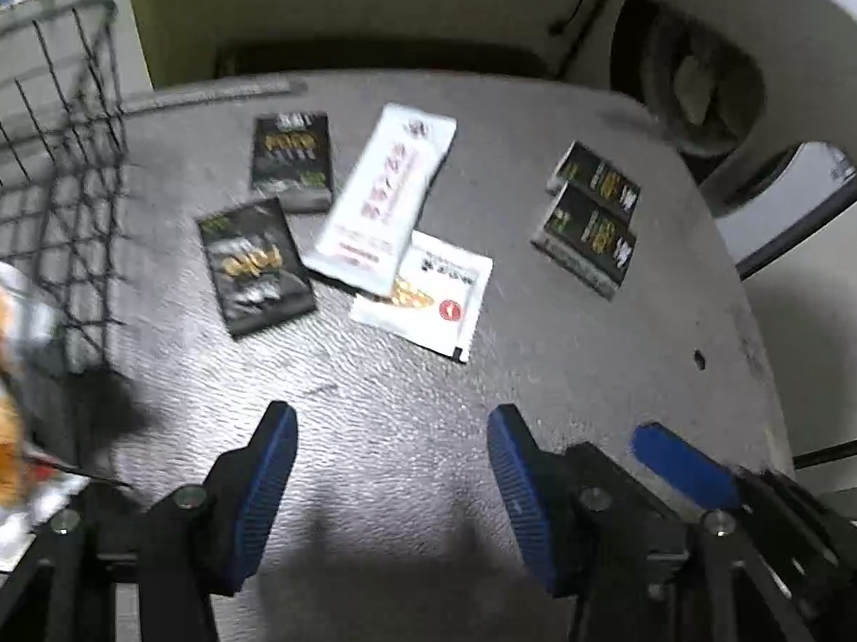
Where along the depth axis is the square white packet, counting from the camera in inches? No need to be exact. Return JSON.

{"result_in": 9}

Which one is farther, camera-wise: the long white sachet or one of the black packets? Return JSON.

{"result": "long white sachet"}

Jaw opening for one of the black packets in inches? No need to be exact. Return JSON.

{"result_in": 2}

